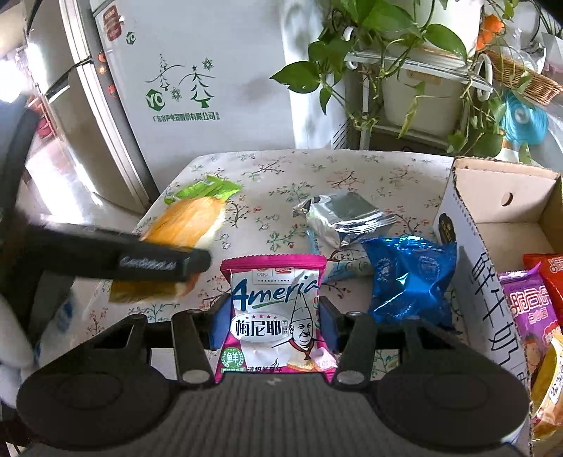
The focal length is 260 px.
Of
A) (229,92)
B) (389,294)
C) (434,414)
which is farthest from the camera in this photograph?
(229,92)

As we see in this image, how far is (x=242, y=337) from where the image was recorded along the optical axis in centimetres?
12.4

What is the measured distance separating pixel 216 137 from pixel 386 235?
38.2 centimetres

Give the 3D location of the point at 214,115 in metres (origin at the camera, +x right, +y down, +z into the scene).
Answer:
(-0.111, -0.234, 0.447)

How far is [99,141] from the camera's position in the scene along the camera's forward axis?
0.622 m

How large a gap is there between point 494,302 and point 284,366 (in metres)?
0.149

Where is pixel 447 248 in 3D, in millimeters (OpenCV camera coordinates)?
(140, 6, 178)

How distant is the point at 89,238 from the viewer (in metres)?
0.095

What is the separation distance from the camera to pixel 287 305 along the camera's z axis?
0.131 meters

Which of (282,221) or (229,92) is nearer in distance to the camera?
(282,221)

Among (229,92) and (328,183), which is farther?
(229,92)

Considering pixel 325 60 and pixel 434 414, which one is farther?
pixel 325 60

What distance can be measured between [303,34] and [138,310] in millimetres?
438

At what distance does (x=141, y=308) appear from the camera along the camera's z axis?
0.230 meters

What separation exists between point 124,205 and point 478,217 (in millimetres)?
1006

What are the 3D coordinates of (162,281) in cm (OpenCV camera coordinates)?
(-5.9, 2.2, 12.9)

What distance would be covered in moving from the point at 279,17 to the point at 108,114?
0.573 meters

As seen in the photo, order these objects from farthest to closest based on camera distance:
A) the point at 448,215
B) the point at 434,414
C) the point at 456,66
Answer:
the point at 456,66 > the point at 448,215 > the point at 434,414

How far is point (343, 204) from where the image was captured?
0.776 feet

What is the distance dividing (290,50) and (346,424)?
0.406m

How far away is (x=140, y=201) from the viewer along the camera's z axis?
787mm

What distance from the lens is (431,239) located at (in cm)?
24.3

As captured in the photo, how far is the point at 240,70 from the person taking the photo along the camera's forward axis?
35.0cm
